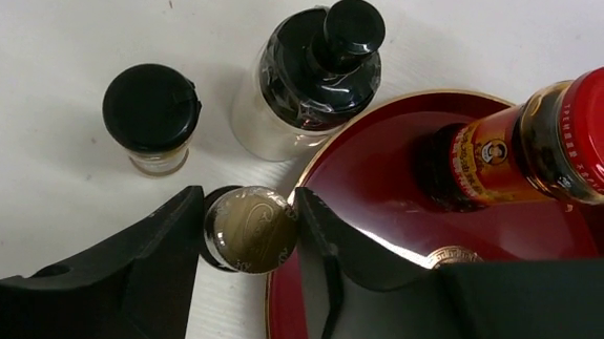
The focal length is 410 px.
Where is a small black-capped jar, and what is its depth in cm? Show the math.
Location: (152, 107)
Endpoints: (103, 105), (194, 131)
Size in the image = sqrt((194 - 103)^2 + (131 - 105)^2) = 95 px
Real size: about 4.0 cm
Distance from the camera = focal length * real size / size in the image = 410 * 4.0 / 95 = 17.3 cm
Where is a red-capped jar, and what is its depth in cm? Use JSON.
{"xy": [537, 150], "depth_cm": 20.4}
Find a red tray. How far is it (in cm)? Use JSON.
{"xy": [357, 173], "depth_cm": 30.2}
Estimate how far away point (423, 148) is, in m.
0.311
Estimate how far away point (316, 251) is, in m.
0.101
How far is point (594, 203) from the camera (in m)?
0.202
